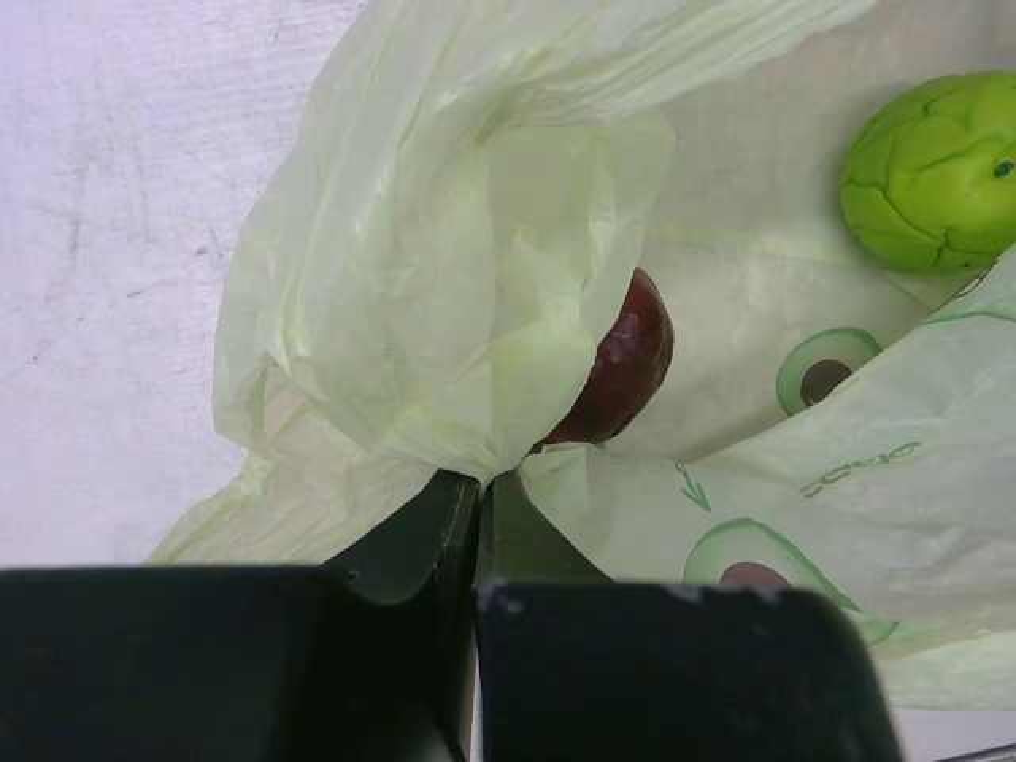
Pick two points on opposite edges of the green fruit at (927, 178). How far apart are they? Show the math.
Physical size ≈ 6.3 cm
Opposite edges: (927, 83), (927, 272)
Size in pixels = 272 - 83 = 189 px
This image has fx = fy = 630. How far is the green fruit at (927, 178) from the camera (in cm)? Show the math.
Depth = focal length · physical size / size in pixels = 630 · 6.3 / 189 = 21.0 cm
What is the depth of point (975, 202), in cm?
19.3
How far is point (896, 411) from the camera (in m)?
0.244
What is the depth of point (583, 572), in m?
0.077
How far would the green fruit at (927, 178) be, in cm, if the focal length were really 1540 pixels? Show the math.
Depth = focal length · physical size / size in pixels = 1540 · 6.3 / 189 = 51.3 cm
